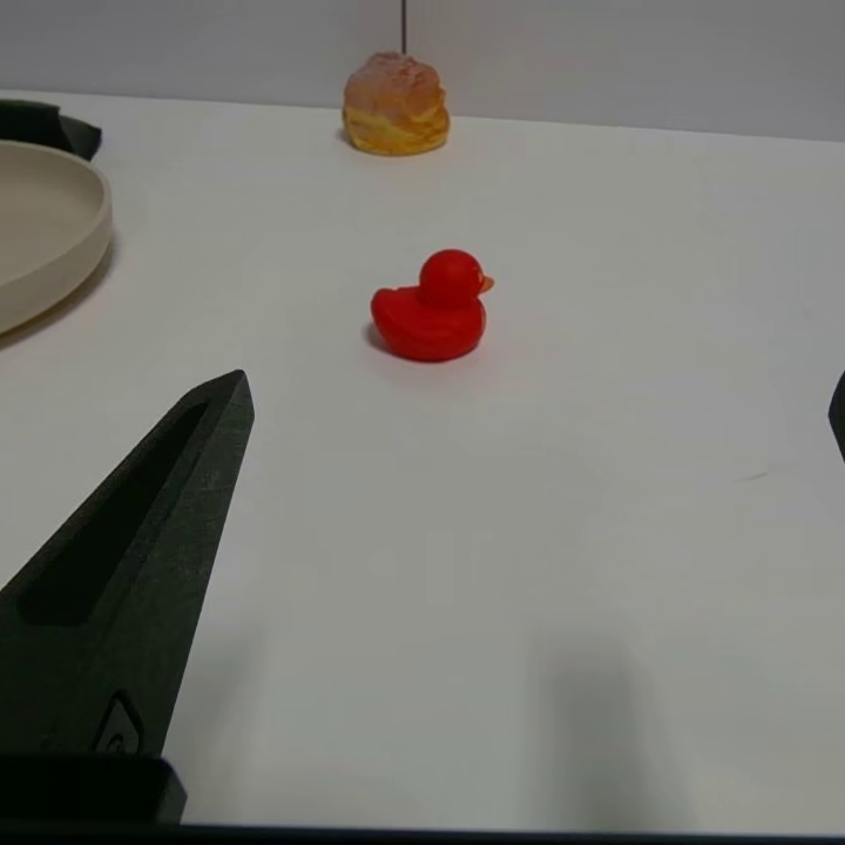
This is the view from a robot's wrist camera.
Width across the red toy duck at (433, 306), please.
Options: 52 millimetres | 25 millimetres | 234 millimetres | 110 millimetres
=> 52 millimetres
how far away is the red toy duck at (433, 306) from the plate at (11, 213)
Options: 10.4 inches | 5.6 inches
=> 10.4 inches
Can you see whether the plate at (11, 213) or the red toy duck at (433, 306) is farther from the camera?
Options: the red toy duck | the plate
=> the plate
